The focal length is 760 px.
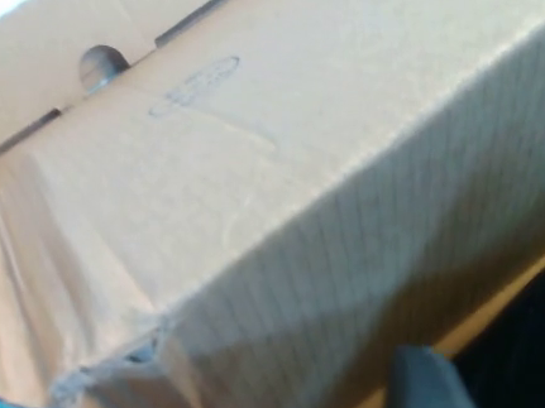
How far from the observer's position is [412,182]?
144mm

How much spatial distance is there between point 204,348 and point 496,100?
0.069 metres

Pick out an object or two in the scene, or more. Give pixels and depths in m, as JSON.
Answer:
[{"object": "shoe box", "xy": [318, 182], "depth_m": 0.128}]

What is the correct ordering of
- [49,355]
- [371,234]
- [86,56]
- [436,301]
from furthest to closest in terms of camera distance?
[86,56] → [436,301] → [371,234] → [49,355]

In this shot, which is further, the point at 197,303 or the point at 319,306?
the point at 319,306

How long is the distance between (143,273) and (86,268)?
0.58 inches

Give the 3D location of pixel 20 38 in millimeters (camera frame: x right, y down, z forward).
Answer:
(-94, -62, 286)

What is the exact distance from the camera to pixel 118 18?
0.944ft

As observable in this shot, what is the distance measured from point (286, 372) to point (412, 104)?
0.070 meters

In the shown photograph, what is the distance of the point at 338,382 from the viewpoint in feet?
0.652

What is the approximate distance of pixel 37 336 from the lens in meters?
0.131

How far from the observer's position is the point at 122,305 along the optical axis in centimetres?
12.6

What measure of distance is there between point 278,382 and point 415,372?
0.076m

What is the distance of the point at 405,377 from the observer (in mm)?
98

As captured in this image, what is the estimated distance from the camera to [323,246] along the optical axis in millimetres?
140

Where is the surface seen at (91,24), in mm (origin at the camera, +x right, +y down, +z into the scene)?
(-68, -67, 288)

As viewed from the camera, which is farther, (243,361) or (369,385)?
(369,385)

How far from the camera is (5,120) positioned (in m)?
0.287
